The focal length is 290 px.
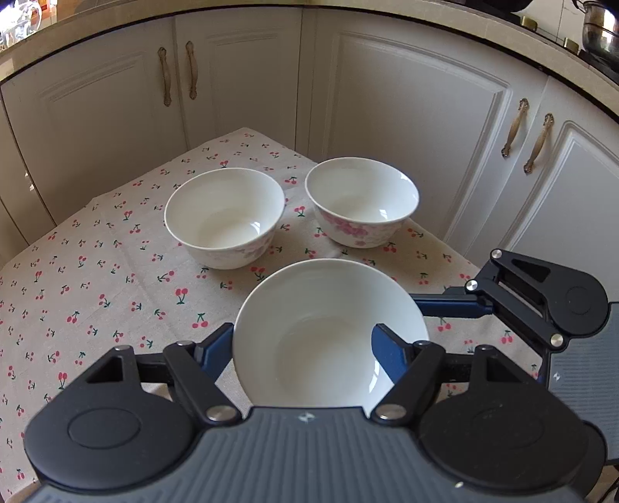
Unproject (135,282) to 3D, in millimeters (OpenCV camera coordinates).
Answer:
(-167, 22, 246)

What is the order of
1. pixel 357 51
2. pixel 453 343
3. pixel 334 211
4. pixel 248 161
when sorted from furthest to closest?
1. pixel 357 51
2. pixel 248 161
3. pixel 334 211
4. pixel 453 343

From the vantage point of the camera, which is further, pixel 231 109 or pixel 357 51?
pixel 231 109

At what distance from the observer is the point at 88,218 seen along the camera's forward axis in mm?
299

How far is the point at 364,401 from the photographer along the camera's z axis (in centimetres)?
14.0

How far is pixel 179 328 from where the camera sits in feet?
0.73

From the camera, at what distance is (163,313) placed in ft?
0.75

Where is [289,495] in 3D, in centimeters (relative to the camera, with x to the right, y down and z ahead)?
(-0.3, 3.7, 3.4)

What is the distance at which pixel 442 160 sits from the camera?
0.60 meters

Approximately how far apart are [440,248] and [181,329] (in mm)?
272

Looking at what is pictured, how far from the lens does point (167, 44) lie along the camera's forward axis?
0.42 metres

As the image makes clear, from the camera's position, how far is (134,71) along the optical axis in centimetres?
41.1

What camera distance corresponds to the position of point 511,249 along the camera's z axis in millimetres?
568

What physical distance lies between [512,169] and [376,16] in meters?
0.46

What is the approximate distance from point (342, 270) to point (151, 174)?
1.094 ft

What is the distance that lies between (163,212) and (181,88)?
0.40 meters

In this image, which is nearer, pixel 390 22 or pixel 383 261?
pixel 383 261

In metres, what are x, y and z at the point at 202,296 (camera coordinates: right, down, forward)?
(-0.094, 0.032, 0.245)

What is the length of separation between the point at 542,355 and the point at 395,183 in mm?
233

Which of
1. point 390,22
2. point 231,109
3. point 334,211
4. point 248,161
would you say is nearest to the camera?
point 334,211

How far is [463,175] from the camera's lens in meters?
0.58

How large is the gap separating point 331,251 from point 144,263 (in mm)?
193

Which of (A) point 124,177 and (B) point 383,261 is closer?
(B) point 383,261
